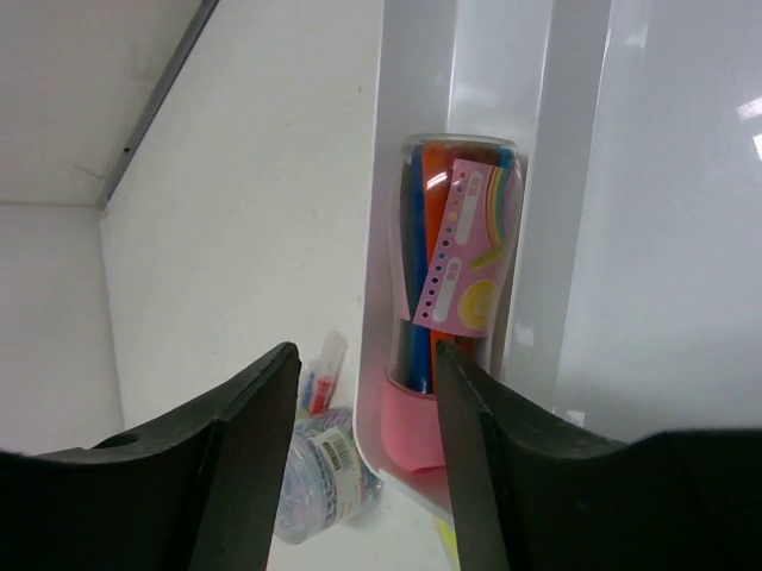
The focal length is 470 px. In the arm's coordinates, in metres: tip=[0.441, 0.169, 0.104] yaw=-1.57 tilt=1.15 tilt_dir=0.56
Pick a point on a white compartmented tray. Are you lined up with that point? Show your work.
White compartmented tray: pixel (628, 100)
Where the gripper would land if lowered vertically: (428, 343)
Gap right in the picture ≈ 0.054 m
Gap up in the picture ≈ 0.078 m
Picture right, in the arm's axes = (cos(yaw), sin(yaw)) = (cos(-1.57), sin(-1.57)) = (0.001, -1.000)
Picture up, in the arm's axes = (-sin(yaw), cos(yaw)) = (1.000, 0.001)
Move = gap right · picture right + gap up · picture up = 0.054 · (0.001, -1.000) + 0.078 · (1.000, 0.001) = (0.078, -0.054) m
Target = tip + move = (0.441, 0.169) + (0.078, -0.054) = (0.519, 0.115) m
Length of the move = √(0.078² + (-0.054)²) = 0.095 m
Lined up (within 0.02 m)? 0.095 ≥ 0.02, so no
